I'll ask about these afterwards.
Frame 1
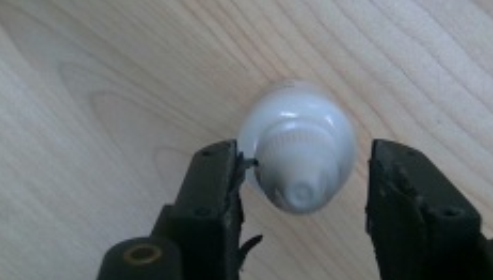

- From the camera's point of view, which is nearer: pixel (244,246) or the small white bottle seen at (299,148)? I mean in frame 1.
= small white bottle seen at (299,148)
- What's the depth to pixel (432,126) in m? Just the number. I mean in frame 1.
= 0.160
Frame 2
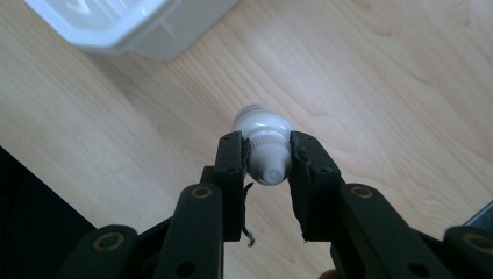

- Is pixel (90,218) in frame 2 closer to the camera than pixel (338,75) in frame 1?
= no
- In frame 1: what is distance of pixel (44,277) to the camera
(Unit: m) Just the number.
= 0.183
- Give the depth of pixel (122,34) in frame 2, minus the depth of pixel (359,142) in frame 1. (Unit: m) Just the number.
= -0.049
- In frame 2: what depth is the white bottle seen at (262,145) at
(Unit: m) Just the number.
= 0.102
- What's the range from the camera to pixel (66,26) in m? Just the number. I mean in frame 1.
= 0.163
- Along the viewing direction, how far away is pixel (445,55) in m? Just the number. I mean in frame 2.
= 0.246
